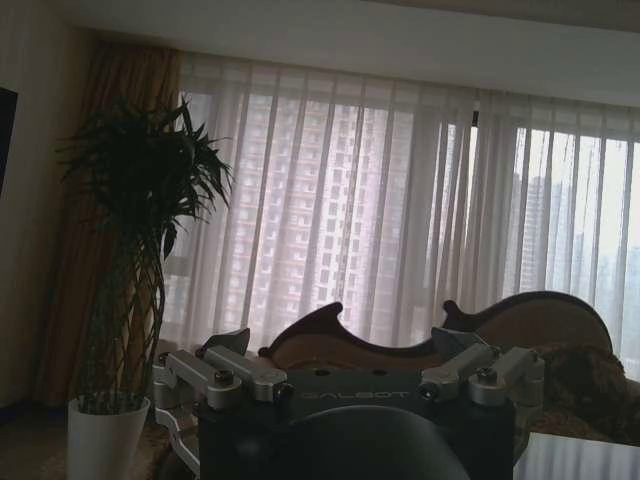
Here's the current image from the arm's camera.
Tell me the distance from the viewpoint to the spot at (514, 274).
A. 4.5 m
B. 2.5 m
B. 2.5 m
Kindly provide the distance between the spot at (514, 274) and the spot at (296, 234).
A. 2.7 m
B. 5.0 m
C. 1.4 m
D. 9.4 m
C. 1.4 m
depth from camera for the spot at (296, 234)
A. 5.0 m
B. 2.5 m
C. 9.9 m
D. 19.9 m
B. 2.5 m
Depth estimate for the spot at (303, 313), please.
A. 2.4 m
B. 3.7 m
C. 1.1 m
D. 1.6 m
A. 2.4 m
depth of the spot at (436, 168)
A. 1.1 m
B. 1.7 m
C. 2.5 m
D. 0.8 m
C. 2.5 m
